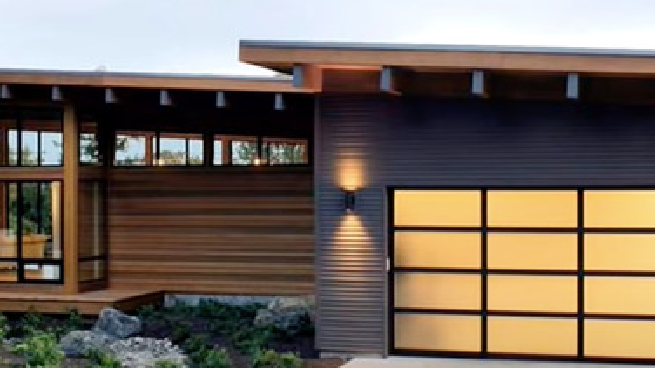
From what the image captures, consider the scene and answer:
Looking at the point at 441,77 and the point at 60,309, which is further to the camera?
the point at 60,309

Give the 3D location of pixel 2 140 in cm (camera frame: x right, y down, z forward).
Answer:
(-504, -68, 1779)

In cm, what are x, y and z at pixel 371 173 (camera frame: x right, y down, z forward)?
(54, -13, 1397)

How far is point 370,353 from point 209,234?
471 cm

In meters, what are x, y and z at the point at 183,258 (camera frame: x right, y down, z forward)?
(-2.25, 1.17, 18.04)

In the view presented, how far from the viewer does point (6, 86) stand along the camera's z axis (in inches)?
662

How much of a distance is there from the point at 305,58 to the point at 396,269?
3018 millimetres

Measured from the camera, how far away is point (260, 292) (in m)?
17.7

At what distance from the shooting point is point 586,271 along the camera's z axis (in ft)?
45.5

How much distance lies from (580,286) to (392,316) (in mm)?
2298

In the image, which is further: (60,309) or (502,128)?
(60,309)

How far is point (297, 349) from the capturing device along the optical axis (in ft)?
46.7

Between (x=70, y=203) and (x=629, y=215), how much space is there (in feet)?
27.0

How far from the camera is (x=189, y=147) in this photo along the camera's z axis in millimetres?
18080

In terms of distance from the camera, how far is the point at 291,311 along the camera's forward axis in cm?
1567

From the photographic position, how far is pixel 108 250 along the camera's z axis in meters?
18.4

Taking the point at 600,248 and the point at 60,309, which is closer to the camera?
the point at 600,248

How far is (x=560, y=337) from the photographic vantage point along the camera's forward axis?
1395cm

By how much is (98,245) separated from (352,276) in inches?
225

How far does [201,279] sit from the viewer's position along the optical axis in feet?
59.0

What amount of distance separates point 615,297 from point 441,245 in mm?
2148
